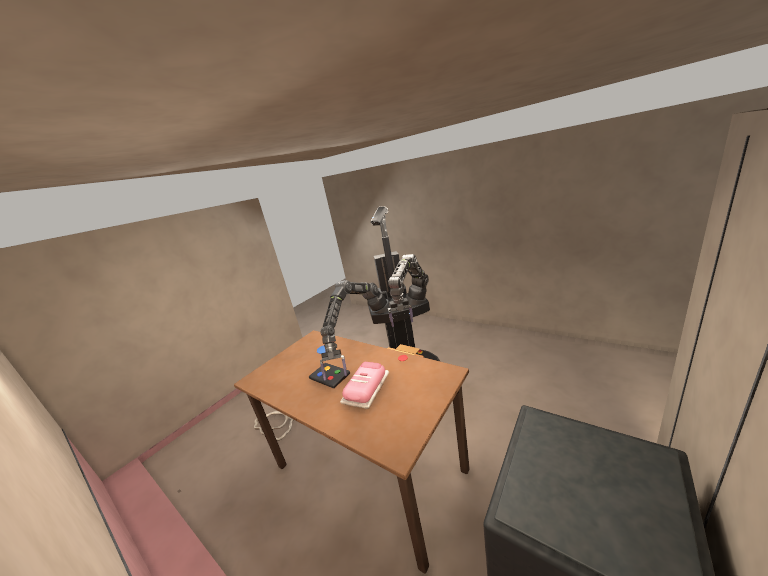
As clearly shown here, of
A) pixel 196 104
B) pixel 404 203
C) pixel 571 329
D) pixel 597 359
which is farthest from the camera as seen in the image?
pixel 404 203

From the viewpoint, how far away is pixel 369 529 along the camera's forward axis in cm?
169.4

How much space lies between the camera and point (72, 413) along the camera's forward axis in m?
2.106

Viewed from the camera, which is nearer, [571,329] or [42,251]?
[42,251]

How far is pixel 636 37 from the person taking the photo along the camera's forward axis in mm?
1120

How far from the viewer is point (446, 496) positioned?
1787 mm

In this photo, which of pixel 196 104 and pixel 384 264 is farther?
pixel 384 264

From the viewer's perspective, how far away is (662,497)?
920 mm

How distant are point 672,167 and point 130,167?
146.34 inches

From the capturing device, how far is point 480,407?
93.18 inches

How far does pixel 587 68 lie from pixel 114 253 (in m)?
3.276

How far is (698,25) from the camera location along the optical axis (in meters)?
1.115

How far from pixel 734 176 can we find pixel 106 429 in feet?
12.795

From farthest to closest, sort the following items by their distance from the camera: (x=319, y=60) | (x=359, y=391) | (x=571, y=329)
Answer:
(x=571, y=329)
(x=359, y=391)
(x=319, y=60)

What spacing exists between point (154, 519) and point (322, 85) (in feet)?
8.868

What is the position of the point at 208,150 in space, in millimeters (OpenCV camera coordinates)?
(-1076, -843, 1798)

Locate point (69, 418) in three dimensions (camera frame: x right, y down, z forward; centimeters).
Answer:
(-224.7, 93.2, 209.6)

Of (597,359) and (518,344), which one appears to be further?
(518,344)

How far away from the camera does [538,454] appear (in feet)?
3.659

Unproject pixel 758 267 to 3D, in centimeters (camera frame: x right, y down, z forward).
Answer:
(106.1, -5.8, 83.1)

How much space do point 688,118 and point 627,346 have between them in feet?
6.088

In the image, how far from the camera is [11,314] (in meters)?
1.849

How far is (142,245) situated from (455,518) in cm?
294.6
